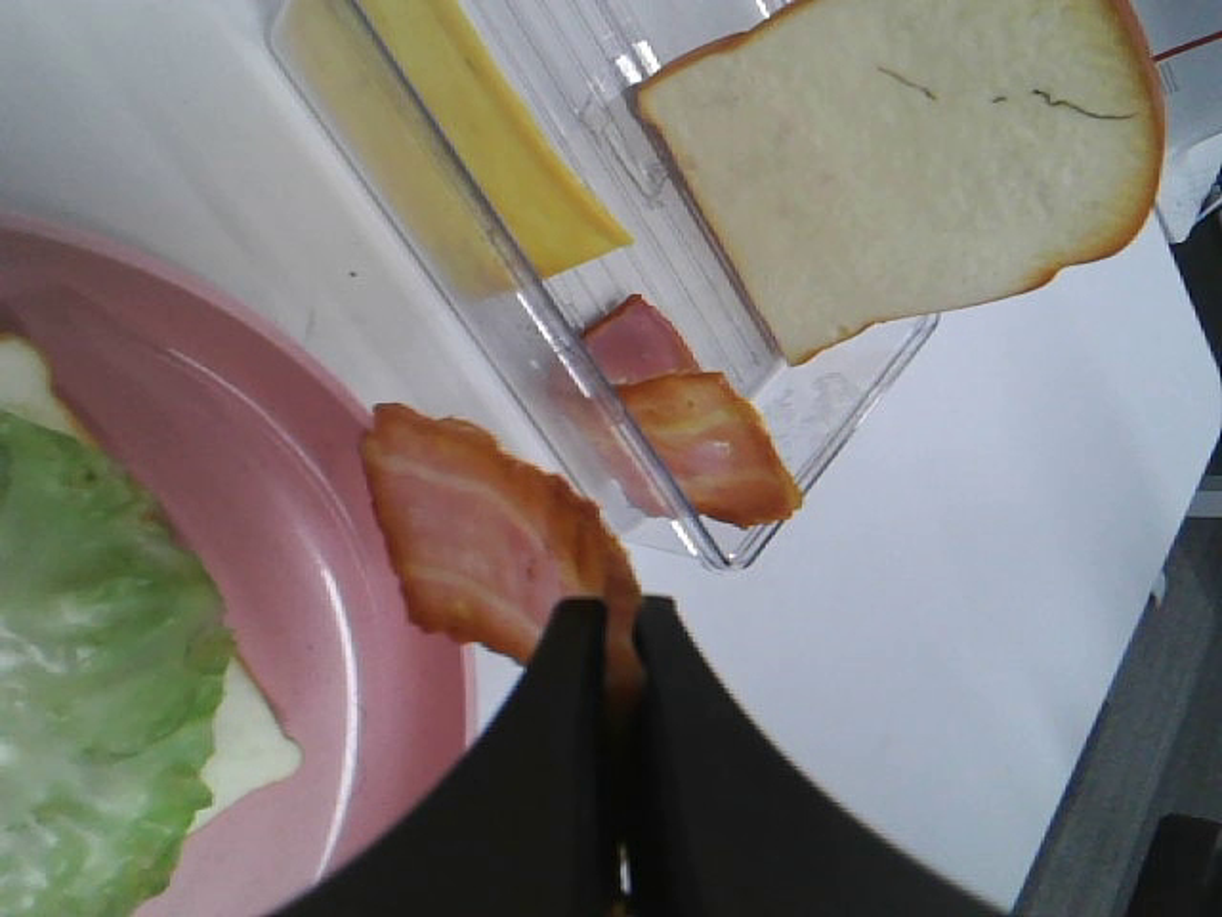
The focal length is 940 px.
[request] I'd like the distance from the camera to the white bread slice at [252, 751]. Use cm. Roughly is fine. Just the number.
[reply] 20
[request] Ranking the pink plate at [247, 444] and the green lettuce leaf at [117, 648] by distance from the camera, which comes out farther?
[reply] pink plate
